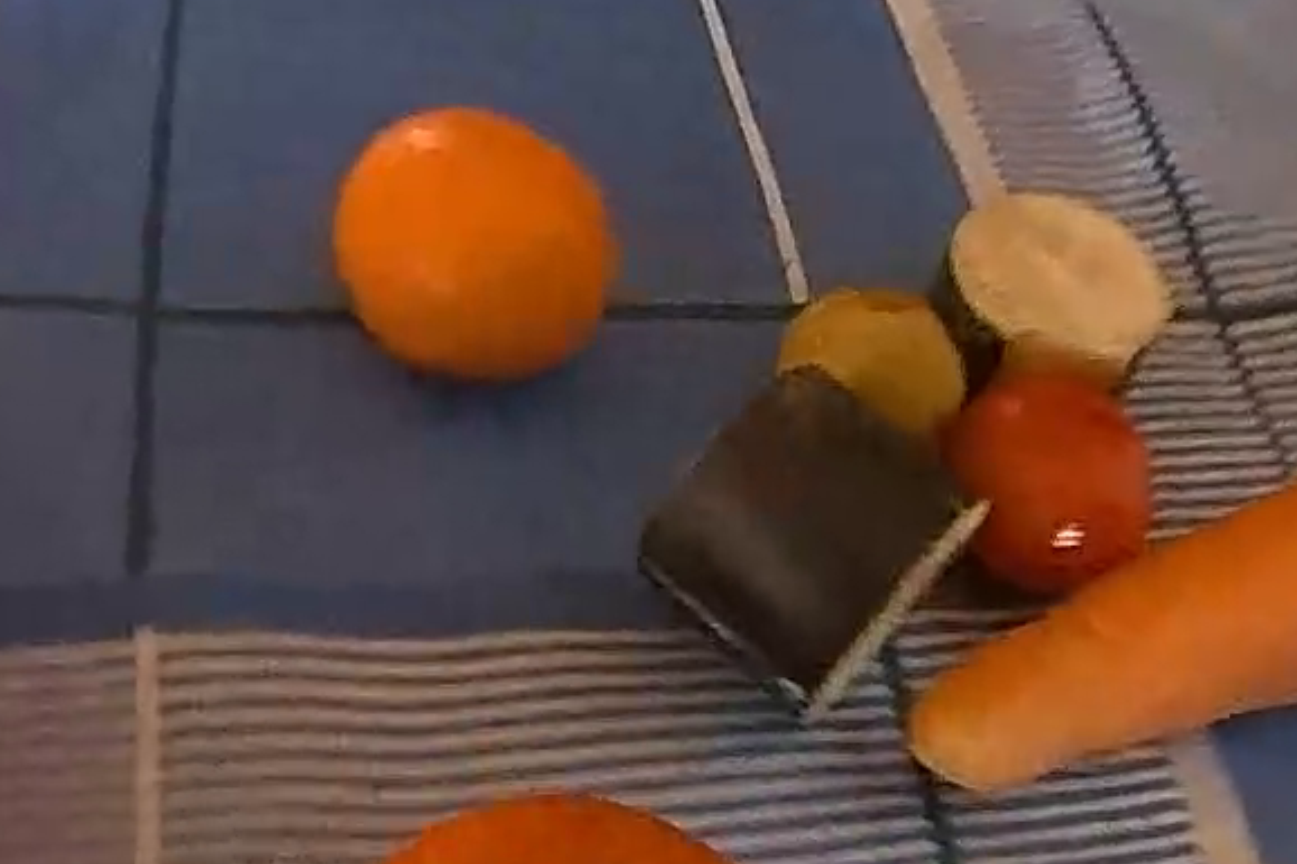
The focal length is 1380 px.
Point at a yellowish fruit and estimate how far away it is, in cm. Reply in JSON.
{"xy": [869, 348], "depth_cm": 17.3}
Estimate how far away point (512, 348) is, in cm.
17.4
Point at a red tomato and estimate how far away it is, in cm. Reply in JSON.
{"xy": [1051, 481], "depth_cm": 16.7}
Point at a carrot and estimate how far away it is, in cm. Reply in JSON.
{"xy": [1203, 616], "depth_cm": 15.7}
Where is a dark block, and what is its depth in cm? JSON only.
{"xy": [802, 537], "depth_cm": 14.9}
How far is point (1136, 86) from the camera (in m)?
0.237
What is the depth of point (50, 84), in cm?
20.4
